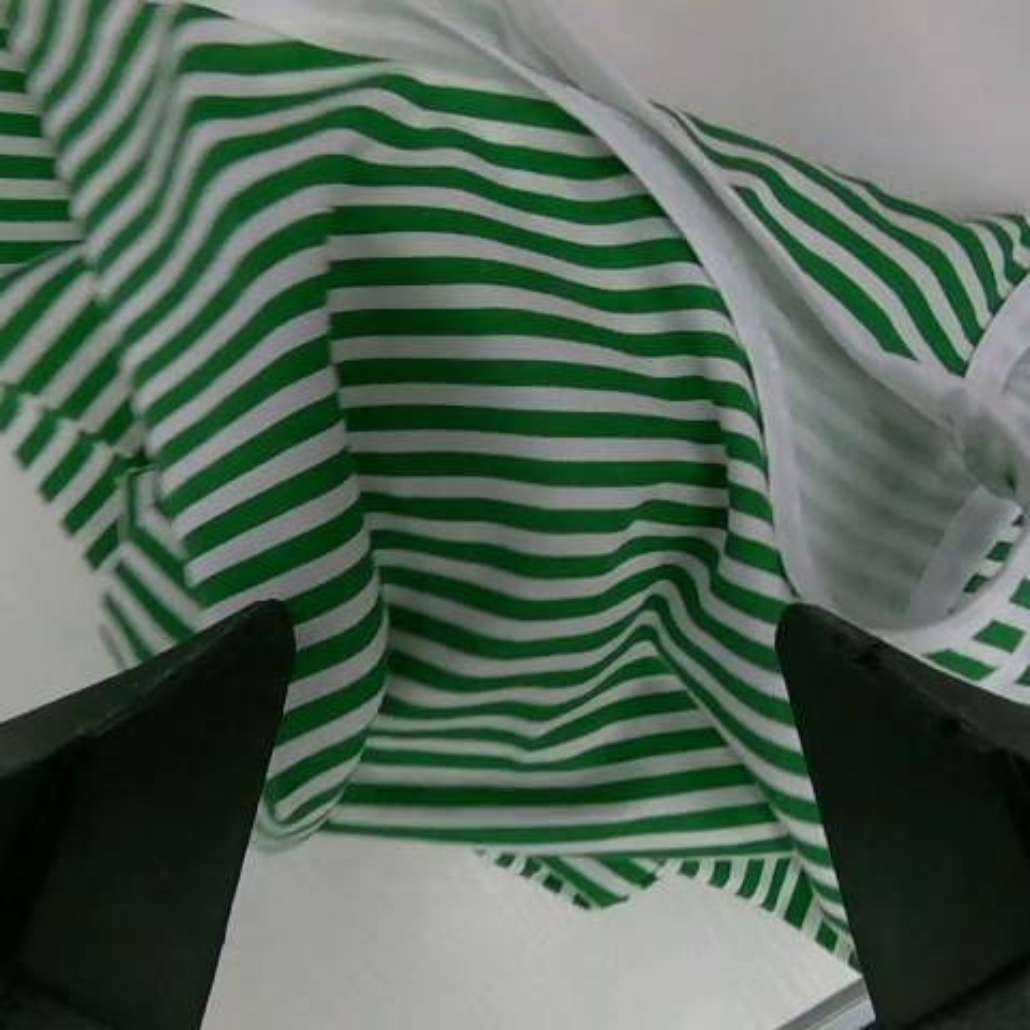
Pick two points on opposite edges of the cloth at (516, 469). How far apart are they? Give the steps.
Real size ~ 17.5 cm
Opposite edges: (443, 841), (597, 59)
Size in the image = sqrt((597 - 443)**2 + (841 - 59)**2) = 797 px
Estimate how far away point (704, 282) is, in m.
0.166
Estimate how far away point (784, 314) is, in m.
0.175
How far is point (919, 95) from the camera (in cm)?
21.1
